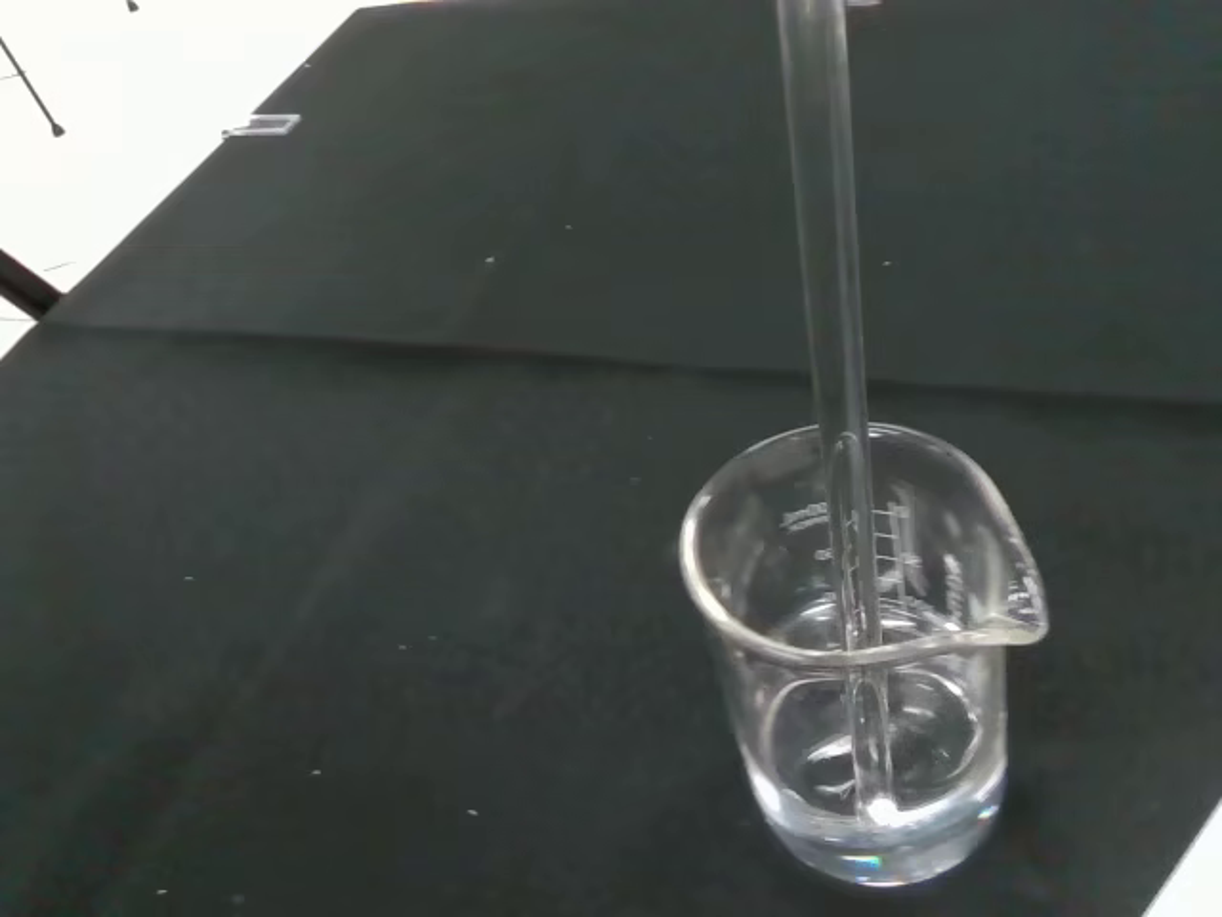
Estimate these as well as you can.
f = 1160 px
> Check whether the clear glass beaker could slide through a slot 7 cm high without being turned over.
nope
